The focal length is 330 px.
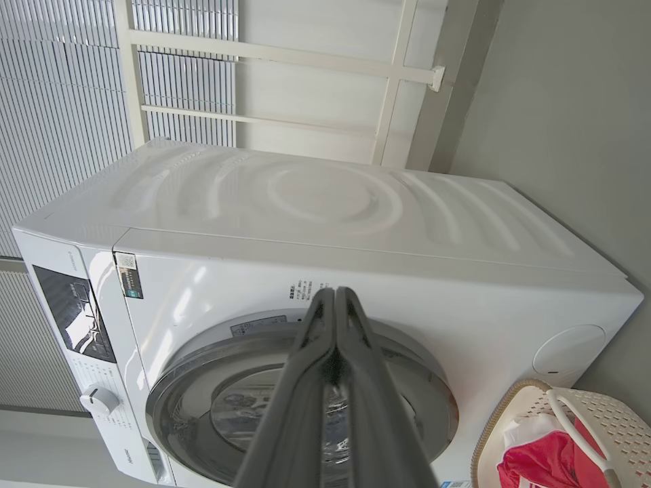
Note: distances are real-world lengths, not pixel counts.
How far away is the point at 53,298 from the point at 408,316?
476 mm

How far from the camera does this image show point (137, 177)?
0.548 meters

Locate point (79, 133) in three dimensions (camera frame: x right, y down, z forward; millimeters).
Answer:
(-885, -399, 1172)

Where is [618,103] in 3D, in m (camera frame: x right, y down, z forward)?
(0.490, -0.235, 0.530)

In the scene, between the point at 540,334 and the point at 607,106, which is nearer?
the point at 540,334

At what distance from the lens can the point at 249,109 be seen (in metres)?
1.114

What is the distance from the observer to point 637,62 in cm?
49.7

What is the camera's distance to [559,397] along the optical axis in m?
0.410

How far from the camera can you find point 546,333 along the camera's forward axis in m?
0.455

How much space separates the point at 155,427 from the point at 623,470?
569 mm

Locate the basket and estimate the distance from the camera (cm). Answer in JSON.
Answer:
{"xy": [630, 424], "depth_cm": 37.5}

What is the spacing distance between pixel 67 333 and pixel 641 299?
0.796m

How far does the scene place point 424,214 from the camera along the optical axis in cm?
53.8

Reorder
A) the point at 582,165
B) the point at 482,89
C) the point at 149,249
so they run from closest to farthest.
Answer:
1. the point at 149,249
2. the point at 582,165
3. the point at 482,89

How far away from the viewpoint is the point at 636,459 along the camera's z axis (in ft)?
1.060

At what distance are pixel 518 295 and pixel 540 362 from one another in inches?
5.71

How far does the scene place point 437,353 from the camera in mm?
479

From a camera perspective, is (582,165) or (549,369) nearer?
(549,369)

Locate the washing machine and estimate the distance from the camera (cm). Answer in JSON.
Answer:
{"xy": [331, 211], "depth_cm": 51.1}
